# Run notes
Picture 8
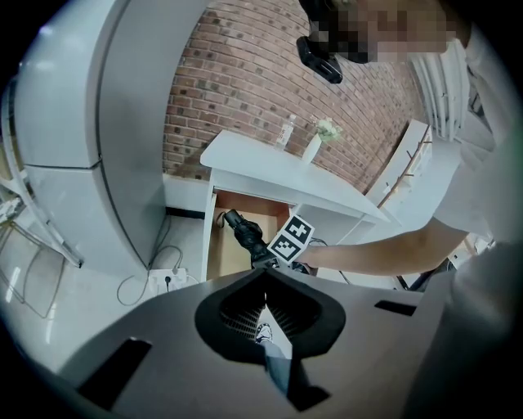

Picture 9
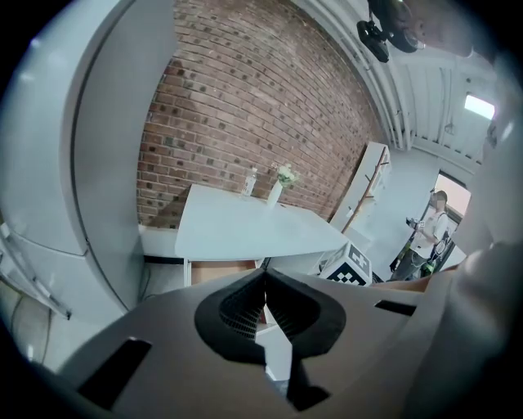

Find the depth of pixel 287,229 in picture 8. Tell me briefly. Pixel 287,229 in picture 8 sits about 24.7 centimetres away.
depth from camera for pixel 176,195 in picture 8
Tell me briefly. I'd estimate 81.7 centimetres.
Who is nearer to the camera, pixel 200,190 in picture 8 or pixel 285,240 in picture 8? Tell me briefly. That would be pixel 285,240 in picture 8.
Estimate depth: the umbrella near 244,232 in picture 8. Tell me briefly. The depth is 32.5 centimetres.
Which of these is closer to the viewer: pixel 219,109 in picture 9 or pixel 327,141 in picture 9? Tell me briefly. Looks like pixel 219,109 in picture 9.
